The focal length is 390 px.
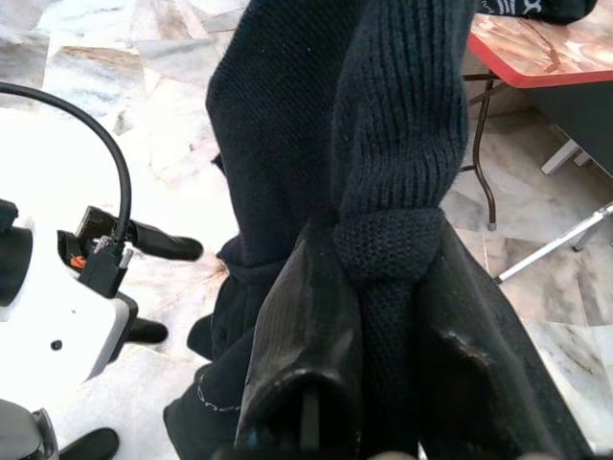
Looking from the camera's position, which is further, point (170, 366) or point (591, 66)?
point (170, 366)

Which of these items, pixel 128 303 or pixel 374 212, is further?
pixel 128 303

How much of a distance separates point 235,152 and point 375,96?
0.173 ft

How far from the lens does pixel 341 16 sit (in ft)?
0.254

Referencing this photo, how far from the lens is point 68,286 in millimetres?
195

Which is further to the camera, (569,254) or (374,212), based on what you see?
(569,254)

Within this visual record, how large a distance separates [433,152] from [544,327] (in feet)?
4.176

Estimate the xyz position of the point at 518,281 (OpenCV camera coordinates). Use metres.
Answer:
(0.650, 0.172, 1.193)

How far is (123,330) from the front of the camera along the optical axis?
0.199 meters

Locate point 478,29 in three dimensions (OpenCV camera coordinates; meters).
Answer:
(0.264, -0.304, 0.598)

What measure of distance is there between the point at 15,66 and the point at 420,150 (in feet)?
5.098

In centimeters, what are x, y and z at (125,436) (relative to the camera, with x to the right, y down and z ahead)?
(-36.4, 42.2, 77.1)

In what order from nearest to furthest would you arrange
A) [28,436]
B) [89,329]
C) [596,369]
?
1. [89,329]
2. [28,436]
3. [596,369]

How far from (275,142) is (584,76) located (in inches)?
27.23

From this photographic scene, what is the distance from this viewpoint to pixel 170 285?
952mm

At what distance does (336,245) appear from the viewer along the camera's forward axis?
0.212 ft

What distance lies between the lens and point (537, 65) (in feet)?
1.864

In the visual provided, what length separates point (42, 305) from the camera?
0.193 meters

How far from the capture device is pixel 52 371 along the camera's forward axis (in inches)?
7.31

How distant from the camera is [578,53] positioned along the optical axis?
0.629 metres

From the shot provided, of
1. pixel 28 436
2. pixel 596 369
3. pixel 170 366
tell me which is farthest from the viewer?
pixel 596 369

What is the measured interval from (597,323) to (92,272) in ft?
4.609

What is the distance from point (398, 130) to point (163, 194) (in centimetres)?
110.6
